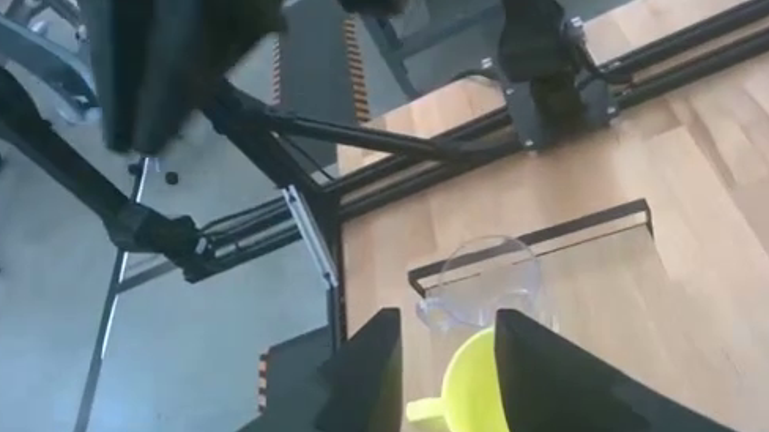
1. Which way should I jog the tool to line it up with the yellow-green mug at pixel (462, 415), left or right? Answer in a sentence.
Relative to the end effector, the yellow-green mug at pixel (462, 415) falls on the right.
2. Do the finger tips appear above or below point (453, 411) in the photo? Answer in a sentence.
The finger tips appear above point (453, 411) in the photo.
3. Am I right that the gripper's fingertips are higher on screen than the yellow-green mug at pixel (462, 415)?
Yes.
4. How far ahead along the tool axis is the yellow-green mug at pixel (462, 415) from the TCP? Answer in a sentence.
In the pointing direction, the distance still to close between the jaws and the yellow-green mug at pixel (462, 415) is 18 cm.
